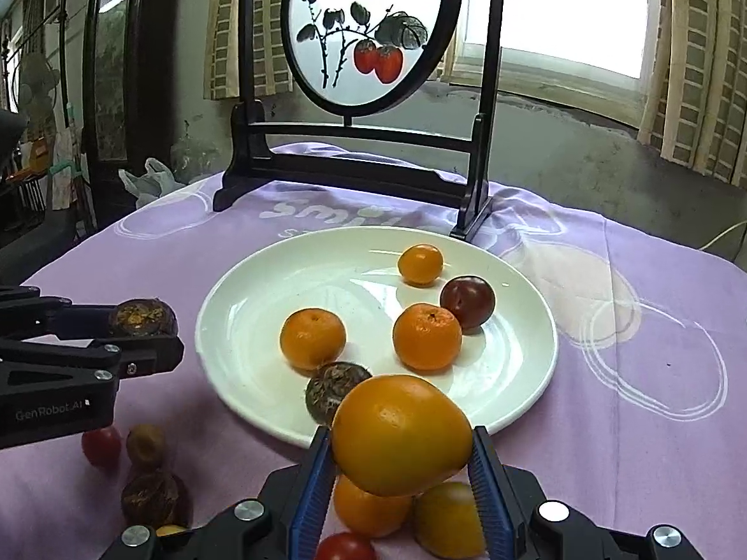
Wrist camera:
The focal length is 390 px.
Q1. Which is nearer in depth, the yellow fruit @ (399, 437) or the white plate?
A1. the yellow fruit

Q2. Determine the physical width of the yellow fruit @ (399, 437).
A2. 38 millimeters

